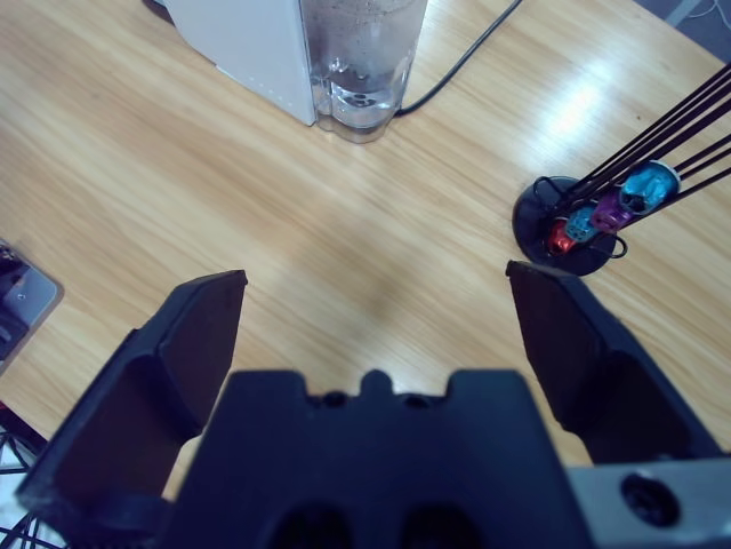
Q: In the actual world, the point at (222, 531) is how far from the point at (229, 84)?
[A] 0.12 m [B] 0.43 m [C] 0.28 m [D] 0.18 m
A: B
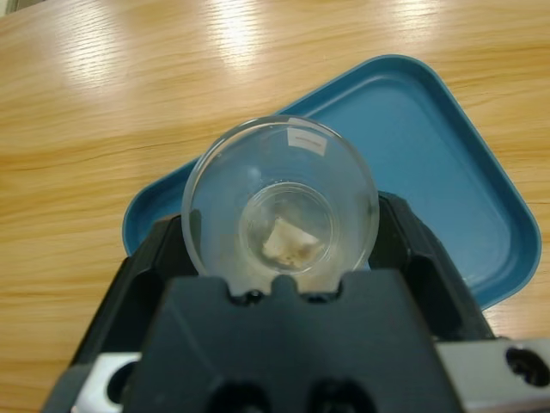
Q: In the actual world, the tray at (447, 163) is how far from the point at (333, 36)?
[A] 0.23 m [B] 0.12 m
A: B
